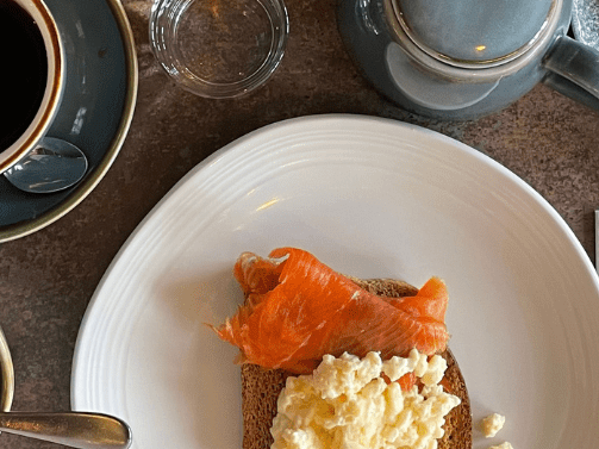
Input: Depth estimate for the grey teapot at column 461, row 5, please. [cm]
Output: 41.4 cm
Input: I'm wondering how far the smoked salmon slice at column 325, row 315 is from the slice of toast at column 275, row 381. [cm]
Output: 4.8 cm
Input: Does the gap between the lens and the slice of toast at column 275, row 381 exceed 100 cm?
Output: no
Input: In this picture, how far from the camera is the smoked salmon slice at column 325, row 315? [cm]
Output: 49.2 cm
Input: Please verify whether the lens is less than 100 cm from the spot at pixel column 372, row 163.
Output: yes
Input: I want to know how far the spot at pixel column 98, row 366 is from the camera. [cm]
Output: 50.1 cm
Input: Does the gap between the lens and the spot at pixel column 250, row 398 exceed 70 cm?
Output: no
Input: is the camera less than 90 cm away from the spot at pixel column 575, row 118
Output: yes
